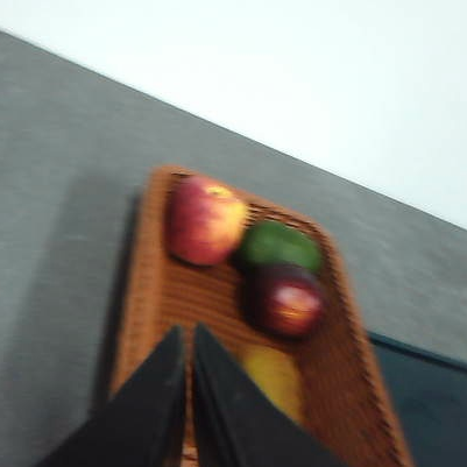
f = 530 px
- Relative to my fingertips, how far to the side is the yellow-brown fruit at <273, 379>, in centimetres?
- right: 5.2 centimetres
- Measure how far the yellow-brown fruit at <273, 379> sits above or below the gripper's centerline in the wrist view. Answer in centimetres.
- down: 14.6 centimetres
- Measured only along the gripper's pointing direction, how far away from the fingertips is the yellow-brown fruit at <273, 379>, in centimetres?
- 17.4 centimetres
